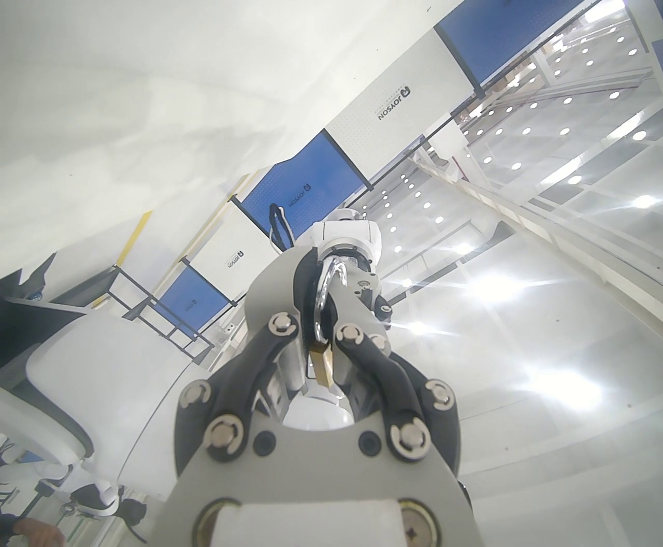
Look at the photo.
Checking: how far is pixel (565, 483) from pixel (434, 325) in m? Round it. Digits only.
2.9
Depth estimate for pixel (434, 325), please. (Unit: m) Round it. Digits only.
5.1
Quick check: how far is pixel (85, 321) from pixel (262, 225) in m? Round it. Digits only.
3.3
Which is nearer in depth, pixel (85, 321) or pixel (262, 225)?
pixel (85, 321)
